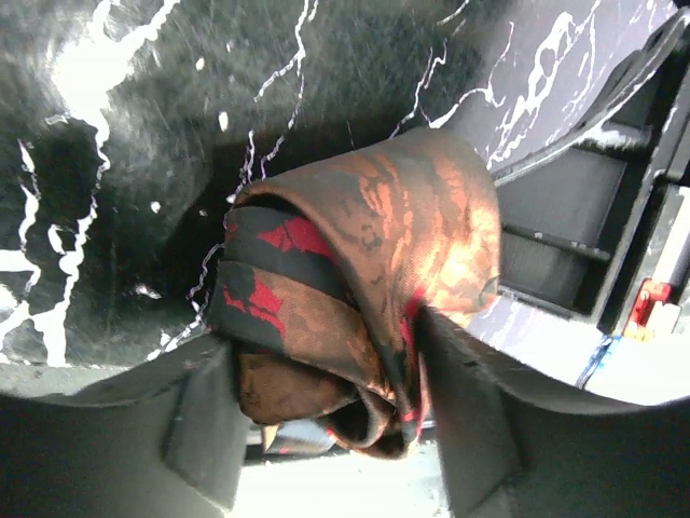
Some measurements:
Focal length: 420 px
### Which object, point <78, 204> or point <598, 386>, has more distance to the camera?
point <598, 386>

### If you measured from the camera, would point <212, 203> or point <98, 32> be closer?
point <98, 32>

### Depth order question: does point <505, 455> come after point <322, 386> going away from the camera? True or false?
False

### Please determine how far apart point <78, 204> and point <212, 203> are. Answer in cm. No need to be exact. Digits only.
3

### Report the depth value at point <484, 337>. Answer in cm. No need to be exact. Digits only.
29

